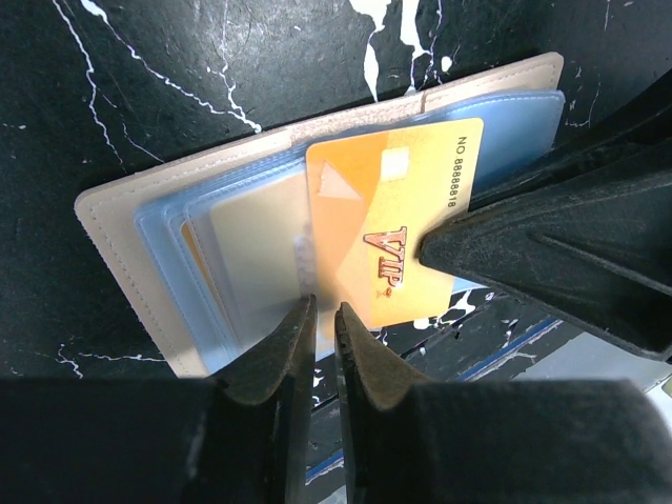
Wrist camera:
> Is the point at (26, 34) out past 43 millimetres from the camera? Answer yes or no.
Yes
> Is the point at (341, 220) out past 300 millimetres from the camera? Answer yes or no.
No
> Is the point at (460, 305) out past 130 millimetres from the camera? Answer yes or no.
Yes
